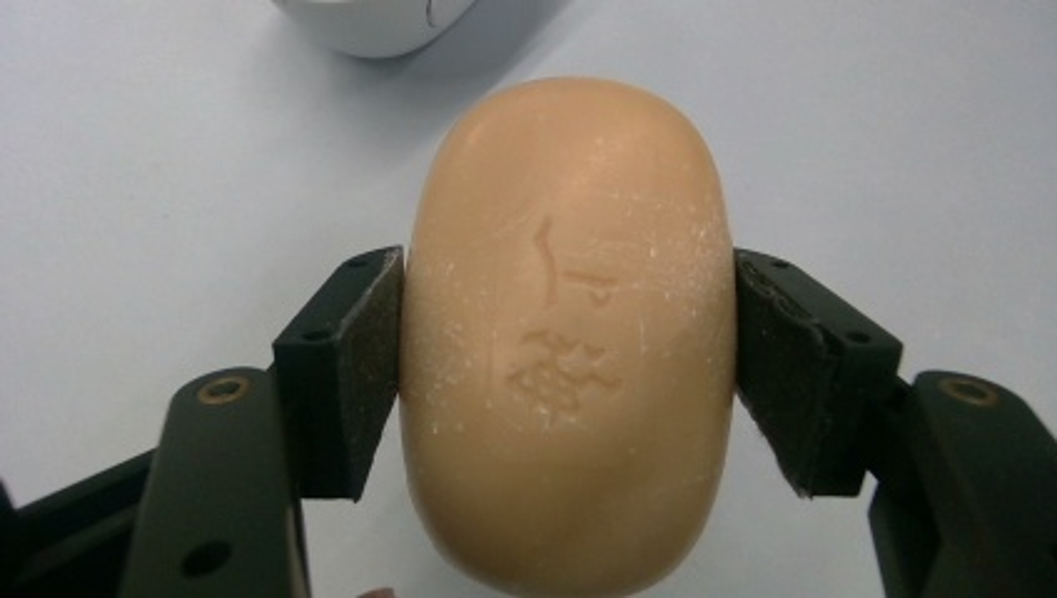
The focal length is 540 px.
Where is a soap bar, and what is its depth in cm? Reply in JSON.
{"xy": [567, 342], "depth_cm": 7.5}
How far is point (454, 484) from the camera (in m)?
0.078
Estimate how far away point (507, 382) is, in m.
0.076
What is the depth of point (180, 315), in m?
0.187
